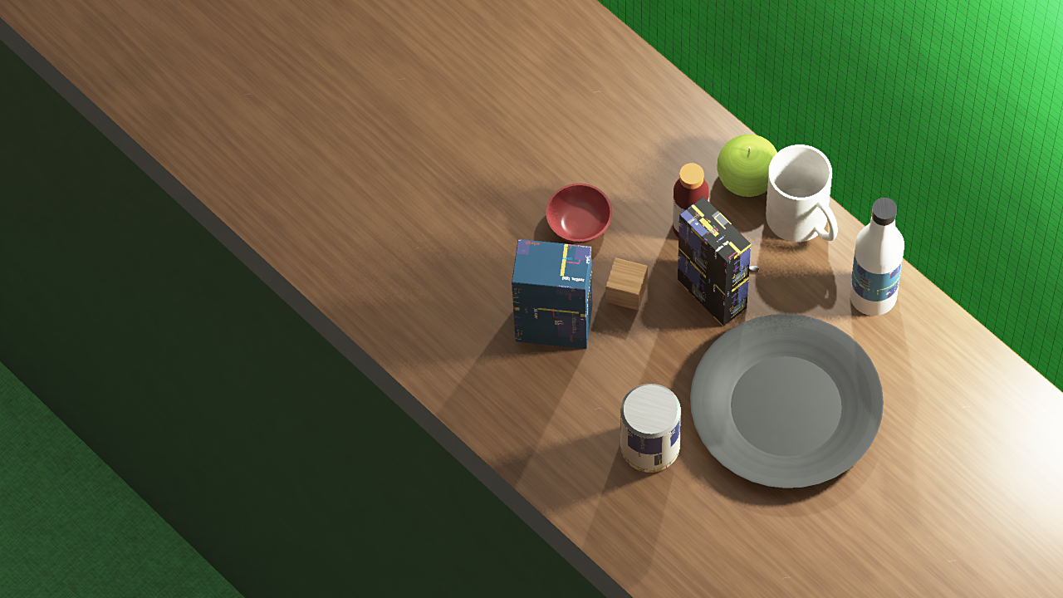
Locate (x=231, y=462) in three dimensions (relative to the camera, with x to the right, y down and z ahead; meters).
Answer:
(-0.397, 0.216, 4.804)

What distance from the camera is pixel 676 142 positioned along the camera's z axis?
4733 millimetres

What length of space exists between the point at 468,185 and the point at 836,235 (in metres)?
0.48

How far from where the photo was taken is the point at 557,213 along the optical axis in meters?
4.68

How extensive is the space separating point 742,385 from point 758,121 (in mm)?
1029

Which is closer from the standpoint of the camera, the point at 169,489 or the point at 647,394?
the point at 647,394

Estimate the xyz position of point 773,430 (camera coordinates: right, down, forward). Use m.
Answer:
(0.303, 0.165, 4.537)

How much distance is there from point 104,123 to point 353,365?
0.43 m

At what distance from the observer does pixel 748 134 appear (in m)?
4.66

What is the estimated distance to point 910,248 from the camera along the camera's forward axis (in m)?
5.41

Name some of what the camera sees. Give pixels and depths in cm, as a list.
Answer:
- bottle (877, 262): 448.5 cm
- box (552, 293): 447.2 cm

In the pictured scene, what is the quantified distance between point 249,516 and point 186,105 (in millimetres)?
577

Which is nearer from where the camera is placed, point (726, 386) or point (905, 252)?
point (726, 386)

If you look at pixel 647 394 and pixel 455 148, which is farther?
pixel 455 148

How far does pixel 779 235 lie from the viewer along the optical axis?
4662mm

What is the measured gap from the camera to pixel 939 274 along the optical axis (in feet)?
17.70

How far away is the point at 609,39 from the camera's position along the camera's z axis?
4.81 m

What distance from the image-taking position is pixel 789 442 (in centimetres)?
452.9
